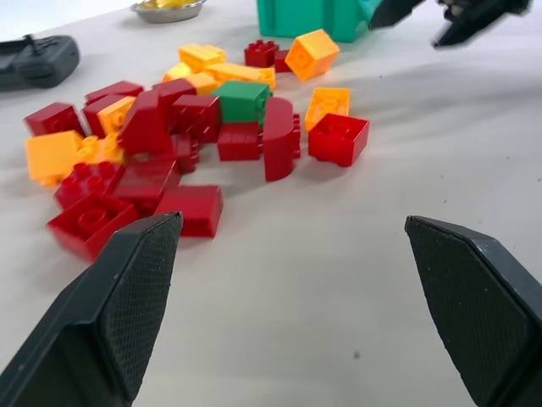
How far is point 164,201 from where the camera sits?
192mm

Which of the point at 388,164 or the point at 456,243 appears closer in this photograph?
the point at 456,243

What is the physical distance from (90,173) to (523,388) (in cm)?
21.9

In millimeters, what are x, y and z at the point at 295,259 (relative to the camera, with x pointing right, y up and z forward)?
(13, -29, 175)

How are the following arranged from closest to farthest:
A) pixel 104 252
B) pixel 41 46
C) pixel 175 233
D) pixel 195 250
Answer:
pixel 104 252
pixel 175 233
pixel 195 250
pixel 41 46

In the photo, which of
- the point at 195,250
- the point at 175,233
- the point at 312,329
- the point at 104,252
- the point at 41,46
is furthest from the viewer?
the point at 41,46

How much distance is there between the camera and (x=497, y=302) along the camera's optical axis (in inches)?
2.51

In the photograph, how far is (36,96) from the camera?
1.254ft

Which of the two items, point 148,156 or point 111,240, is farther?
point 148,156

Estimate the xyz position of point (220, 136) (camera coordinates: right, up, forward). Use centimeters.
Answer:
(-3.7, 5.1, 24.9)

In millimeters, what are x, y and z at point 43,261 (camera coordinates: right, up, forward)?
(-129, -32, 187)

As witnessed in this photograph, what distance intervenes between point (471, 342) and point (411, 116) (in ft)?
0.80

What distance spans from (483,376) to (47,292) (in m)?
0.19

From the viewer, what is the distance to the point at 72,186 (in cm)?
19.0

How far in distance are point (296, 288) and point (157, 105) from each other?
15.1 cm

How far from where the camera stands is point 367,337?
0.448 ft

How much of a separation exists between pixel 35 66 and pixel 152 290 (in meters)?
0.41

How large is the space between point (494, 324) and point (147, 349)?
74 millimetres

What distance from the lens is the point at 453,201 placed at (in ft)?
0.65

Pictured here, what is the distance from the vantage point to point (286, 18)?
447 mm

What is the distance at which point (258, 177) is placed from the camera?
23.4 cm

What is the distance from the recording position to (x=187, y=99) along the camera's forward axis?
0.25m

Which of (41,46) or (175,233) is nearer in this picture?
(175,233)
